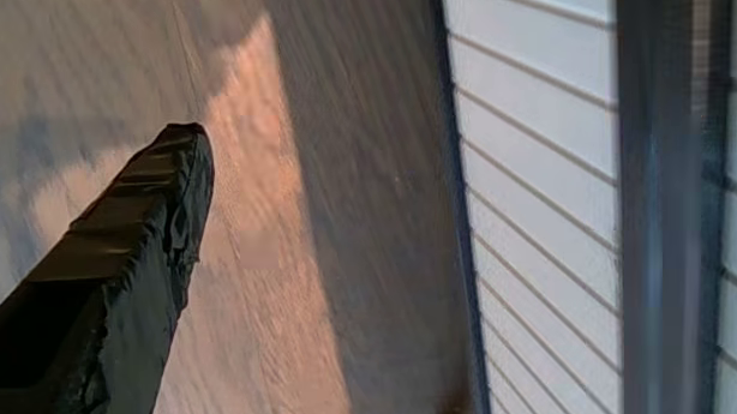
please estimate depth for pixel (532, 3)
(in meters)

Around 0.212 m.

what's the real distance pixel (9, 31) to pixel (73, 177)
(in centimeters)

Best guess: 7.2 cm.

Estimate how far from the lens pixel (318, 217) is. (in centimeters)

Estimated at 43.1 cm.

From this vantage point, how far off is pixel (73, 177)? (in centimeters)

Roughly 38.4 cm.

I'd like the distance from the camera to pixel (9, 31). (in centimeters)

The depth is 35.2 cm.

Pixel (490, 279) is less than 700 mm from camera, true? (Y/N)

Y.

